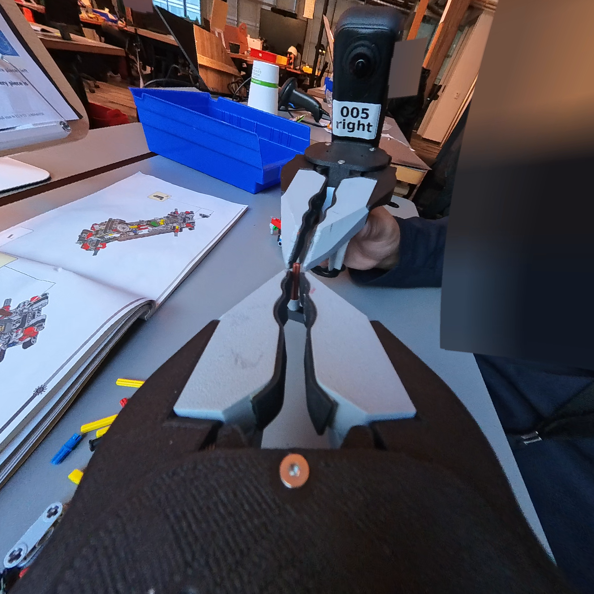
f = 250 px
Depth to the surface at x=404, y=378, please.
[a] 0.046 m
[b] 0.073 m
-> b
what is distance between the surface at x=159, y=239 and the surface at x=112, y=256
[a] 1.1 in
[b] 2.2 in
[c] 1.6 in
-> b
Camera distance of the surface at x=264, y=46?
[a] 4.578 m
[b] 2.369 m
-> a
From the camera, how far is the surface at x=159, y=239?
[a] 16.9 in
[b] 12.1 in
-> b
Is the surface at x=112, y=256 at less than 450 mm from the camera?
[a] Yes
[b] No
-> a
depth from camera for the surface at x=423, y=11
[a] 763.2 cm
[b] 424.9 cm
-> b
